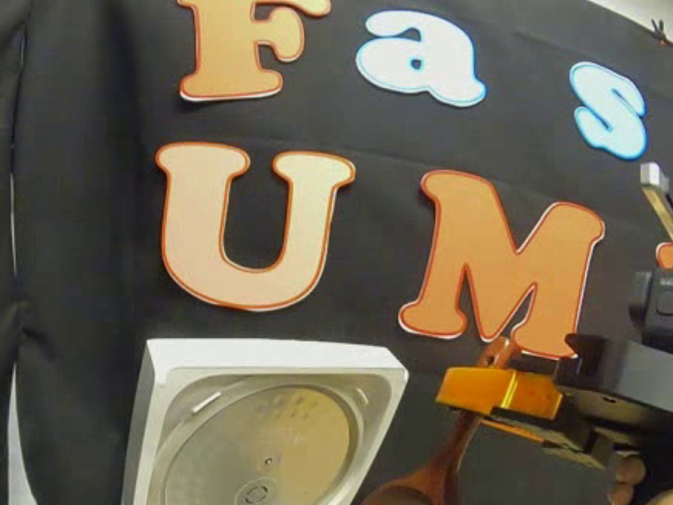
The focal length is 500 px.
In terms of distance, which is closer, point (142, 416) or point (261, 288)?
point (142, 416)

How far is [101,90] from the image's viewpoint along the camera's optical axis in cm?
80.3

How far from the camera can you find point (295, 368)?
13.42 inches

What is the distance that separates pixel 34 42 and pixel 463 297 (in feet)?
3.116

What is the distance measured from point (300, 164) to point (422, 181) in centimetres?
20.2

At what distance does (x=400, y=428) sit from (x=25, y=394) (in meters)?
0.709

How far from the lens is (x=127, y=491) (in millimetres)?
308

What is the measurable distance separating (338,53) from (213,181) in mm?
351

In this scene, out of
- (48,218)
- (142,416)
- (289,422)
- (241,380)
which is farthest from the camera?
(48,218)

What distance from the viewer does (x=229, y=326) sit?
0.805m

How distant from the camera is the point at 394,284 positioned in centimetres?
81.3

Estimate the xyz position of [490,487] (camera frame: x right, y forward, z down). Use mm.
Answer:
(324, 816, 469)

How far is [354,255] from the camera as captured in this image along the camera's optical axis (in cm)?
81.0

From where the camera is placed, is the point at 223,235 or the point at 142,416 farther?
the point at 223,235

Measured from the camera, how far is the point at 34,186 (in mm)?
772

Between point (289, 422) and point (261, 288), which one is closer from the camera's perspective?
point (289, 422)

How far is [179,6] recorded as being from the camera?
2.660 ft

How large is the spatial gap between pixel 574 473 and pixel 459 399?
814 mm

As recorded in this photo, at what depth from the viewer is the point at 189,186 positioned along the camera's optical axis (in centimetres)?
80.0

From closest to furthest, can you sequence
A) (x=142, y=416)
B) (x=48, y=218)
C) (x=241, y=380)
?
(x=142, y=416) → (x=241, y=380) → (x=48, y=218)

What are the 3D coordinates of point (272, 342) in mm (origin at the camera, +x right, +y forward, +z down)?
(-48, 367, 77)

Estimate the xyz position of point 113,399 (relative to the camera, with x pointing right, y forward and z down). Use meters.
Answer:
(-0.413, 0.811, 0.306)

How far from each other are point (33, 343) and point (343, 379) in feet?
2.253
